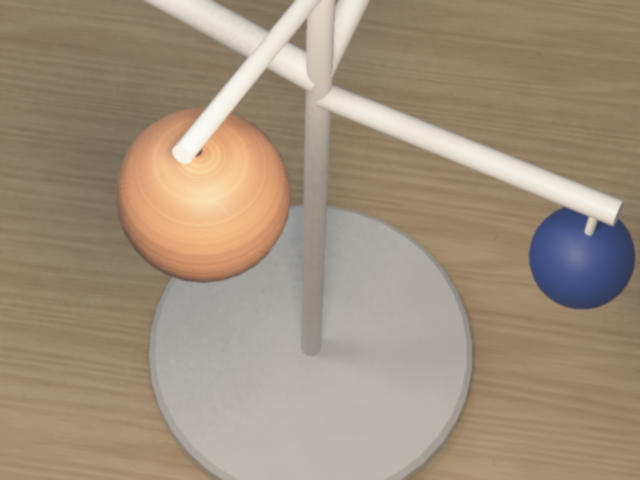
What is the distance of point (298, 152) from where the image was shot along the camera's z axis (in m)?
1.023

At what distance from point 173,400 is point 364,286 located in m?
0.110

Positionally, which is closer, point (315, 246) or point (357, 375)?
point (315, 246)

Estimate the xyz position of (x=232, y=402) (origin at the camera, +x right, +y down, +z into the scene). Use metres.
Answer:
(-0.042, 0.078, 0.948)

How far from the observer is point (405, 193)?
101.3 centimetres

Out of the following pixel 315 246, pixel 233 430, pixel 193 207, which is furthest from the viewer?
pixel 233 430

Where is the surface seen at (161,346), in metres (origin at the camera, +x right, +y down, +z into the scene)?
(-0.077, 0.052, 0.960)

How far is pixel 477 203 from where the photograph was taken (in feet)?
3.319

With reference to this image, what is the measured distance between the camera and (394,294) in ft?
3.194

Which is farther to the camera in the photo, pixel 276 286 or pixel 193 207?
pixel 276 286

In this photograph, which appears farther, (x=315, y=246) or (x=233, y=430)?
(x=233, y=430)

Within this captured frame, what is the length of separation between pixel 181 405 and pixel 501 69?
25.5 centimetres

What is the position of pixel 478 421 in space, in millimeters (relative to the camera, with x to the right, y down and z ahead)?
(77, 88, 960)

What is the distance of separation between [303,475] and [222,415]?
0.160ft

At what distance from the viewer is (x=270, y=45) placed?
25.22 inches

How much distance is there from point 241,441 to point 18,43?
258 millimetres

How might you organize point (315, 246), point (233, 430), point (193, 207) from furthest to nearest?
point (233, 430)
point (315, 246)
point (193, 207)

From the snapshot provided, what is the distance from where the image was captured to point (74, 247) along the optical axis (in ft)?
3.272

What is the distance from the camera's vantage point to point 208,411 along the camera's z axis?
94.6 centimetres

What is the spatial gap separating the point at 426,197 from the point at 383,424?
0.432 feet

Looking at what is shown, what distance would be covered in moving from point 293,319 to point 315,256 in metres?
0.116

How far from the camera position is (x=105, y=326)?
0.979 meters

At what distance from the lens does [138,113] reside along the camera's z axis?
1031 millimetres
